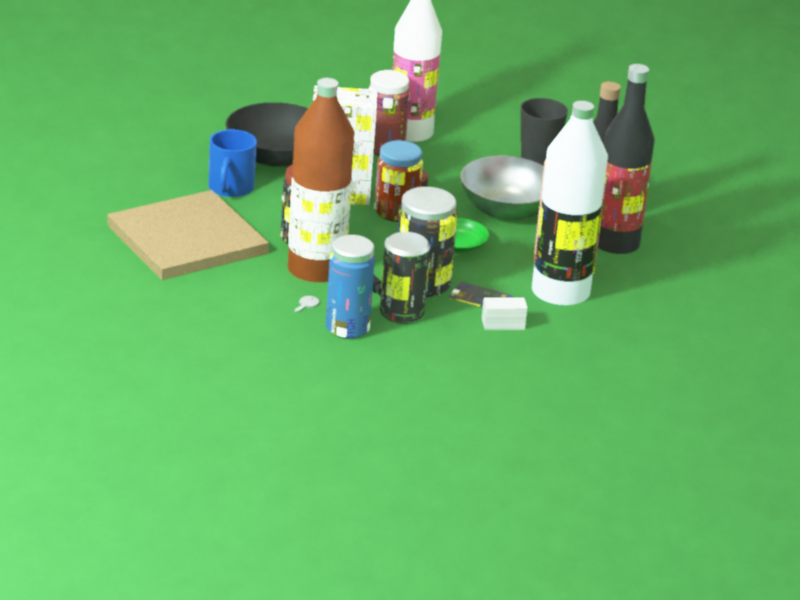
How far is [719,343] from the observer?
3.648m

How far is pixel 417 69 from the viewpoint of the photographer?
4.056 m

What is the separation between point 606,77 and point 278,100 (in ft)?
1.957

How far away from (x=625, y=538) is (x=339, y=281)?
1.956 feet

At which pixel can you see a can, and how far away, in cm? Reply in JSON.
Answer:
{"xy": [404, 277], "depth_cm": 358.7}

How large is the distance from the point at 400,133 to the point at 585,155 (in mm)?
538

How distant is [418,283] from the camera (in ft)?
11.809

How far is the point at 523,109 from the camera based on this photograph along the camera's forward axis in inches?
158.89

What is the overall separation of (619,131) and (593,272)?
8.61 inches

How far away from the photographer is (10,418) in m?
3.357

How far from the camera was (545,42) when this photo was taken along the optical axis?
4489 mm

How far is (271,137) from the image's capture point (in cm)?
408.6

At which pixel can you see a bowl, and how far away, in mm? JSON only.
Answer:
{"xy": [504, 186], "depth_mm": 3987}

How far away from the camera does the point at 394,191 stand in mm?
3856

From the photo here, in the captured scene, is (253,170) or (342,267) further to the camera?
(253,170)

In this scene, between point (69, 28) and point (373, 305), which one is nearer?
point (373, 305)

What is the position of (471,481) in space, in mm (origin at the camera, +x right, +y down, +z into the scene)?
(95, 242, 3306)

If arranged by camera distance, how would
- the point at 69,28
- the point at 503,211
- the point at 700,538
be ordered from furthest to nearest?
the point at 69,28
the point at 503,211
the point at 700,538

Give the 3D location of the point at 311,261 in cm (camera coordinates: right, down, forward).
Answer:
(-13.2, -5.7, 369.8)
